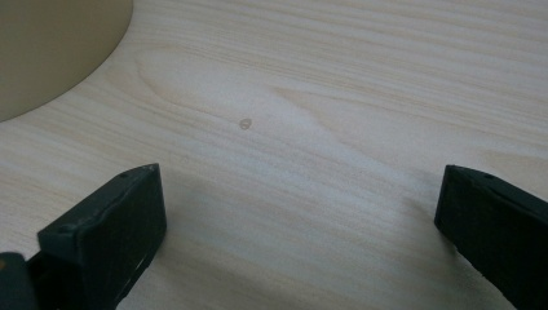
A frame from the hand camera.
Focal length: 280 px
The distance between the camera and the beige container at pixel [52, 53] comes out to 11.0 centimeters.
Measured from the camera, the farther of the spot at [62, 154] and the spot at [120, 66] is the spot at [120, 66].
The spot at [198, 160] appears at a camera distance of 10.7 centimeters.
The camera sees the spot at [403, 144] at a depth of 11.0 centimeters.
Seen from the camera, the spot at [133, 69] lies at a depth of 12.9 centimeters.
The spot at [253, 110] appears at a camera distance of 11.8 centimeters.
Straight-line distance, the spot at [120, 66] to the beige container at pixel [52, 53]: 2.6 centimeters.
